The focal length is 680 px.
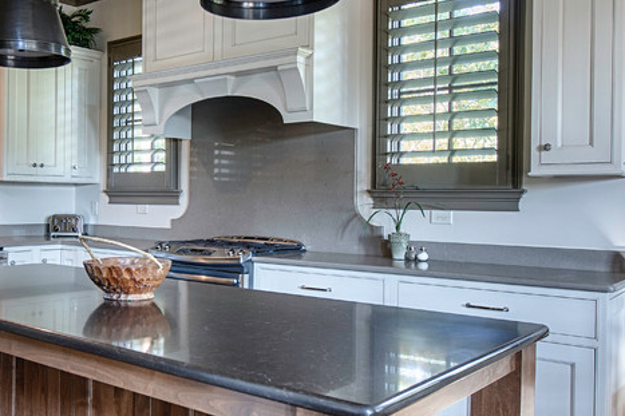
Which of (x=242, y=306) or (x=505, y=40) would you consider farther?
(x=505, y=40)

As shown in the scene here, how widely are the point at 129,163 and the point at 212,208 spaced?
0.94 m

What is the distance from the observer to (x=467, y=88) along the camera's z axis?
150 inches

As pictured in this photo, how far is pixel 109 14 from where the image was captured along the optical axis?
211 inches

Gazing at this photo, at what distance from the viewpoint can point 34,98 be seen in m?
4.89

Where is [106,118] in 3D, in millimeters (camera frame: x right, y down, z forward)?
(-1686, -737, 5368)

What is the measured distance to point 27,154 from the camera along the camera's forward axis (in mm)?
4850

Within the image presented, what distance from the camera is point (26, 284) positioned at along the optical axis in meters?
2.39

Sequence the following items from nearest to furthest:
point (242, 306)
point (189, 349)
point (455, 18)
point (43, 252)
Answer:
point (189, 349) < point (242, 306) < point (455, 18) < point (43, 252)

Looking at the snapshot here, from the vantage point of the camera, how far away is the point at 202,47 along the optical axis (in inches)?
163

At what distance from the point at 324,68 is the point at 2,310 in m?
2.48

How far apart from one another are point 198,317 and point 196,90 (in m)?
2.62

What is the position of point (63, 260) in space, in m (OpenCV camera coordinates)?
(-1.87, 0.39, 4.86)

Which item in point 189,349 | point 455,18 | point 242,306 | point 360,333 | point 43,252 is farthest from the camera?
point 43,252

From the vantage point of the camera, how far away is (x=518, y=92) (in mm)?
3675

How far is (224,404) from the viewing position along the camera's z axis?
1343mm

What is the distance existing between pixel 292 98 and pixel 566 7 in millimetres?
1343

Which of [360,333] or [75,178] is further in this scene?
[75,178]

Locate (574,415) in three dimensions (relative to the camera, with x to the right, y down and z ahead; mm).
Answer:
(1043, 855, 3066)

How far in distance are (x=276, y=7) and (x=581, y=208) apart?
2095mm

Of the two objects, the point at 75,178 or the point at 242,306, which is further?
the point at 75,178

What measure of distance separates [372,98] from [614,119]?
1290mm

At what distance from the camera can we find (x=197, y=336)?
5.35ft
